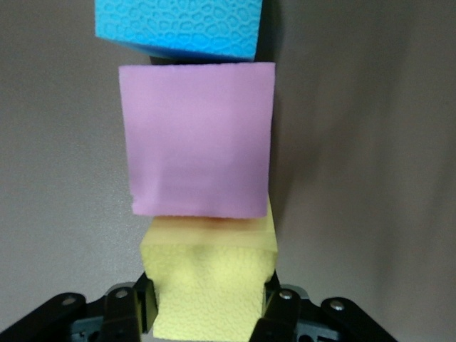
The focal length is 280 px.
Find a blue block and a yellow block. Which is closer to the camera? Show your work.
Blue block: at (177, 28), depth: about 9.8 cm
Yellow block: at (209, 285), depth: about 12.3 cm
Compare the depths: 9.8 < 12.3
Closer to the camera: blue block
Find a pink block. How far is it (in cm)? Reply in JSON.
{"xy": [197, 140], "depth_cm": 11.0}
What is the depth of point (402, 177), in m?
0.186
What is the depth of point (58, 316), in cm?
9.8
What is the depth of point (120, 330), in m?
0.086
